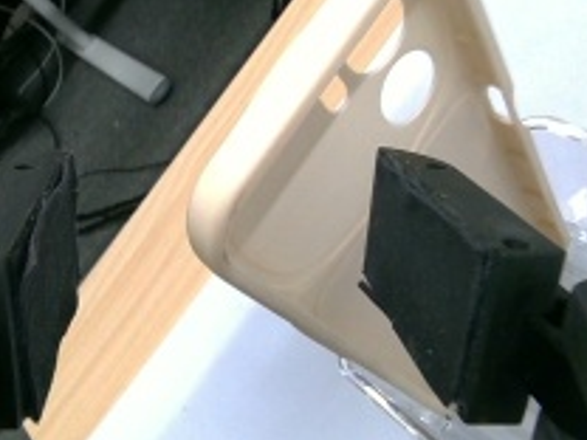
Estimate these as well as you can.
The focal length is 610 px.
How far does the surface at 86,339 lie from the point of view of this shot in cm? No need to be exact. 36
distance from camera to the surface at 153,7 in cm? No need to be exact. 150
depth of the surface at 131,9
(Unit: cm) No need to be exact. 154
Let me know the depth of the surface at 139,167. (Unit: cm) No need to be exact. 130
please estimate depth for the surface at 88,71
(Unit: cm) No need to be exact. 152
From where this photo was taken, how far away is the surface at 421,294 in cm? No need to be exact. 9
